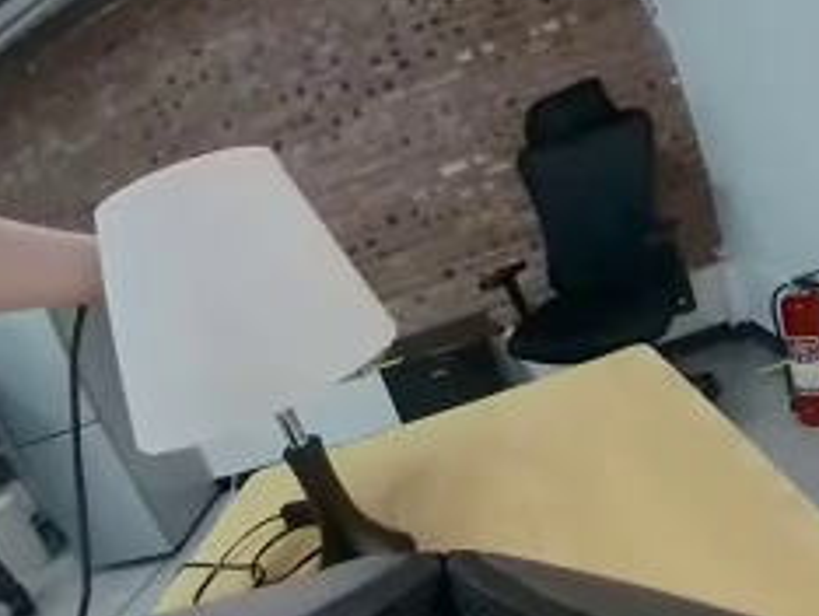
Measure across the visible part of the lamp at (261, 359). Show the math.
Real span ≈ 18.3 cm
Edge pixels: (123, 382), (392, 339)
Apparent span = √((392 − 123)² + (382 − 339)²) = 272 px
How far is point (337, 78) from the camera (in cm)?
206.2
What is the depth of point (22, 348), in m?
1.735
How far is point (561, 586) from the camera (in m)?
0.085
